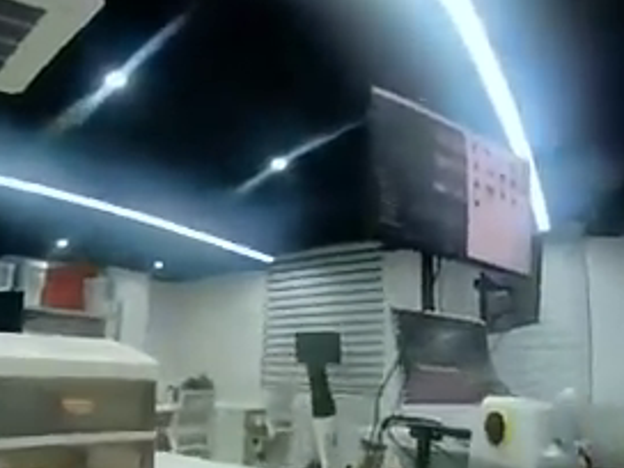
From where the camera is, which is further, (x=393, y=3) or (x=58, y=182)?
(x=58, y=182)

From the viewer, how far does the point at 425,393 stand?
100.9 cm

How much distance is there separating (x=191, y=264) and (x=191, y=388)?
245.4cm

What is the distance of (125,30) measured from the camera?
7.789ft

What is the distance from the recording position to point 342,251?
19.129 feet

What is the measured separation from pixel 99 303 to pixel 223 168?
106.59 inches

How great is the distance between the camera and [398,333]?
1.040m

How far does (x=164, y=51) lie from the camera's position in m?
2.607

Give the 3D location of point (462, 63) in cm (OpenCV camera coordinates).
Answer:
(93.9, -109.5, 277.2)

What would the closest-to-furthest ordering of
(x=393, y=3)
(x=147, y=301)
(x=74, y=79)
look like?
(x=393, y=3) < (x=74, y=79) < (x=147, y=301)

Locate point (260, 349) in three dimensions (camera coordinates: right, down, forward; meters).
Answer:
(-0.621, 1.399, 5.715)

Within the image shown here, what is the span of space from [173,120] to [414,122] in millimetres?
2585

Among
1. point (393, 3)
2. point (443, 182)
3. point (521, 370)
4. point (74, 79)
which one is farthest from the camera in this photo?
point (521, 370)

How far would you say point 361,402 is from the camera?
5.144 m

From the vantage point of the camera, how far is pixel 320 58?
2811mm

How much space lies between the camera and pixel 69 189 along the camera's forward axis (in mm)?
3920

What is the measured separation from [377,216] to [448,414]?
0.433m

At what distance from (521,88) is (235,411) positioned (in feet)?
11.635

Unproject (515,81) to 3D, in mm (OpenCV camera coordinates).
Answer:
(1331, -1072, 2881)

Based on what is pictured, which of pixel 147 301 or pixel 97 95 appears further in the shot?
pixel 147 301

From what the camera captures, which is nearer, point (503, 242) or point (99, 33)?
point (503, 242)

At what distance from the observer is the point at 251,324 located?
5.871 metres

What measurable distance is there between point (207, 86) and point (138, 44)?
0.573 metres
